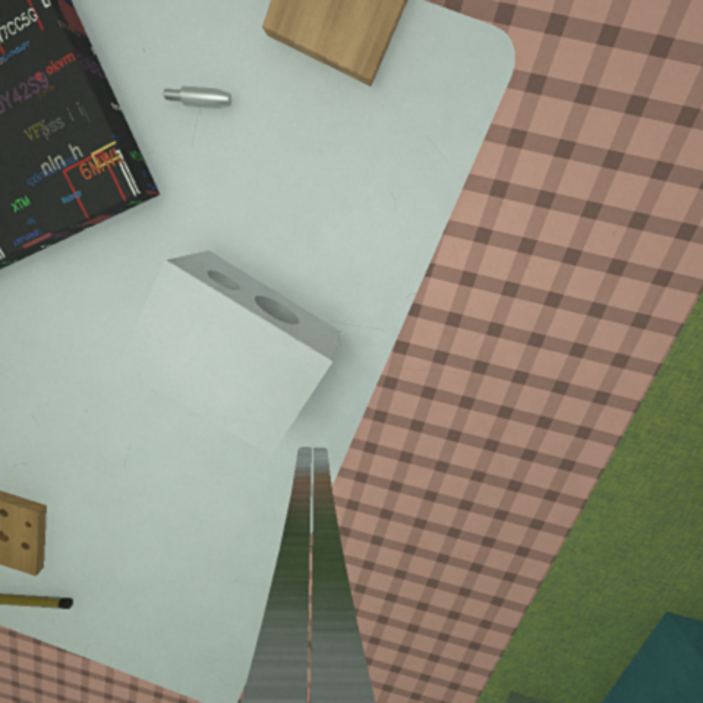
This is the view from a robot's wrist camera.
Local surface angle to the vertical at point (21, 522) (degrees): 88
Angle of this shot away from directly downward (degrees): 19
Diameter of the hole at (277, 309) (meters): 0.03
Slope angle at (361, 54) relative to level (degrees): 0
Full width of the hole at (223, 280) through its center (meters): 0.02
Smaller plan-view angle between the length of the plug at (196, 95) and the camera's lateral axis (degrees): 7
